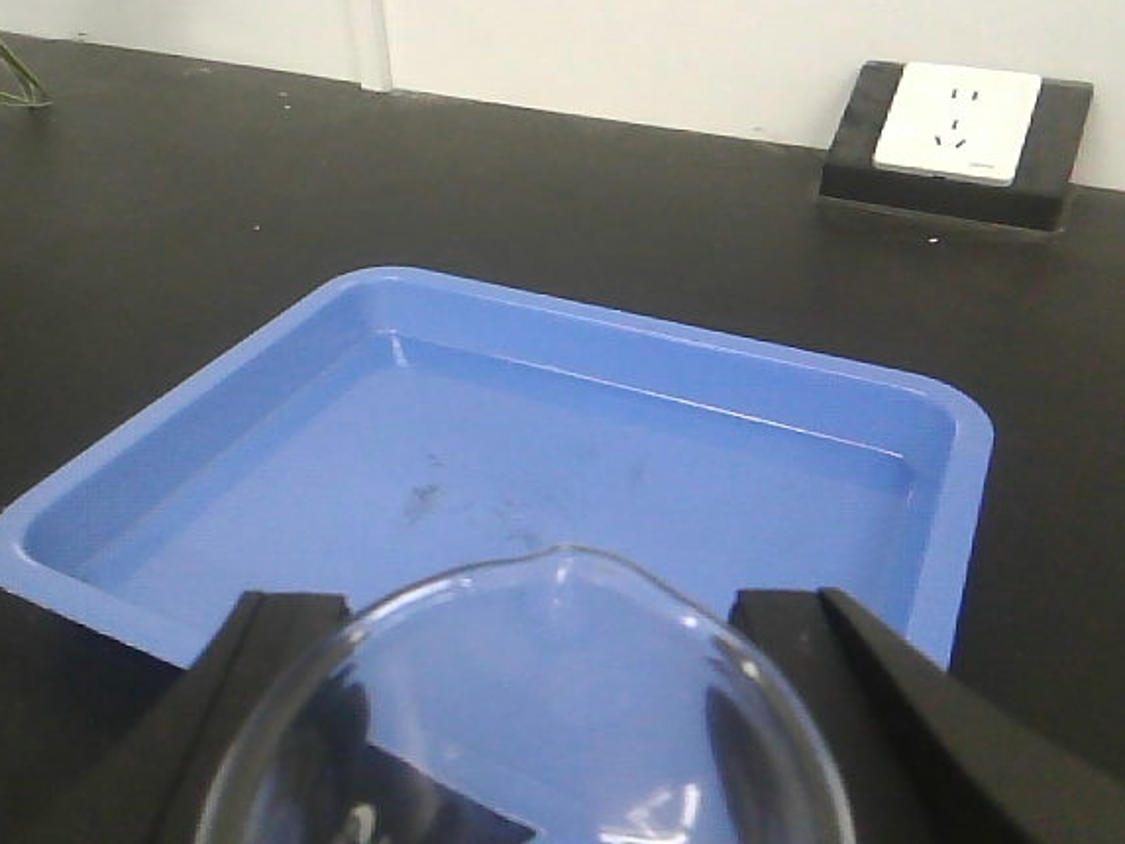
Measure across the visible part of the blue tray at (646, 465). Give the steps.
Physical size ≈ 35.6 cm
Edge pixels: (61, 467), (984, 465)
Apparent size = √((984 - 61)² + (467 - 465)²) = 923 px
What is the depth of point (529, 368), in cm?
48.3
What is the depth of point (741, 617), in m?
0.113
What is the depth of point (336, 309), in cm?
49.5
